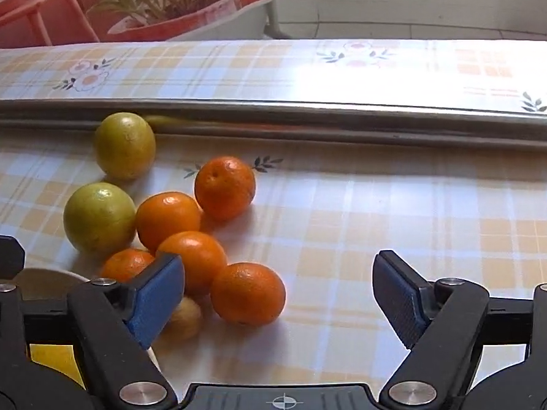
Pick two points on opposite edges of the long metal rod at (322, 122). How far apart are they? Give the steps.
Real span ≈ 2.7 cm
Opposite edges: (322, 140), (324, 103)
Span in pixels = √((324 − 322)² + (140 − 103)²) = 37 px
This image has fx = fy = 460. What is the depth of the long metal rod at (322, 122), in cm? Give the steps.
Distance from the camera = focal length × real span ÷ span in pixels = 460 × 2.7 ÷ 37 = 33.6 cm
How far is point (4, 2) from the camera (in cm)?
81.9
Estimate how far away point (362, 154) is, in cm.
31.7
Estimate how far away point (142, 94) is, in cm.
41.3
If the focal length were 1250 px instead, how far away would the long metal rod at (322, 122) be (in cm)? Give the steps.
Distance from the camera = focal length × real span ÷ span in pixels = 1250 × 2.7 ÷ 37 = 91.2 cm
